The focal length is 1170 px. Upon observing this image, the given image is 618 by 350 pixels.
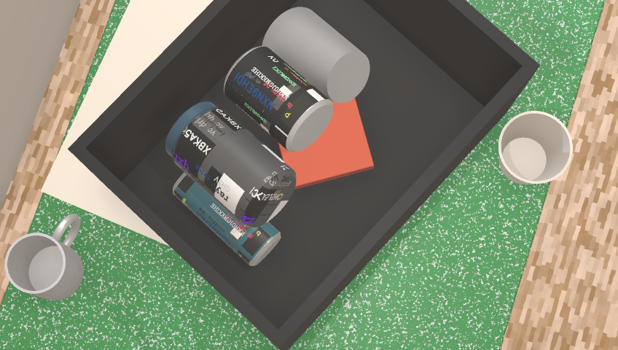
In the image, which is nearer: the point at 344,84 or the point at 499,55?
the point at 499,55

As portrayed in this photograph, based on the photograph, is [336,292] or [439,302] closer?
[336,292]

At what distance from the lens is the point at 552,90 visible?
1451 millimetres

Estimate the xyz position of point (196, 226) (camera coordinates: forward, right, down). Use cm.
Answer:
(141.9, -13.6, 6.2)

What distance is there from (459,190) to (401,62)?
17.5cm

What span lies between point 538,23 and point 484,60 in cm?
19.4

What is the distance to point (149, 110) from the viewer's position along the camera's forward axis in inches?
51.19

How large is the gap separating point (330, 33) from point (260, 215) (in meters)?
0.225

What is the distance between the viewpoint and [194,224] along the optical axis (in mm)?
1419

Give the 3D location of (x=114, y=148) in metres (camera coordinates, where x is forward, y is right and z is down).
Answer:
(1.301, -0.215, -0.029)

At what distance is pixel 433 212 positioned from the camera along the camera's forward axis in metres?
1.425

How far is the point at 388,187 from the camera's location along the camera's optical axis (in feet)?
4.681

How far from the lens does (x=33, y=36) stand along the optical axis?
217.9 centimetres

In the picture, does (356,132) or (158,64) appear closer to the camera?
(158,64)

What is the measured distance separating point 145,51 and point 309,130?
27.3 cm

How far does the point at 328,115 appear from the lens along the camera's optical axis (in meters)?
1.324

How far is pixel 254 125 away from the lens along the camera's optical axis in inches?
56.73
